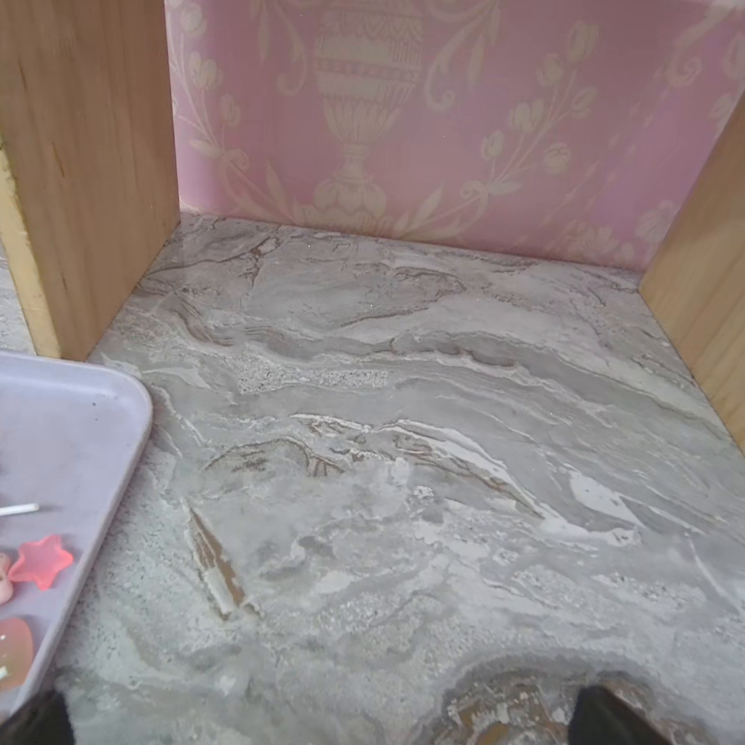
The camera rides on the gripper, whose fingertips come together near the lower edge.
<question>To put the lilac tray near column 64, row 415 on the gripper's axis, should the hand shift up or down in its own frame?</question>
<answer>down</answer>
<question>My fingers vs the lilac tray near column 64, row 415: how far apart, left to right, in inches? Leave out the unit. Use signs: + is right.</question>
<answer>-4.9</answer>
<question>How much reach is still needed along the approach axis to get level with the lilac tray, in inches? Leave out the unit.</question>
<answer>6.5</answer>
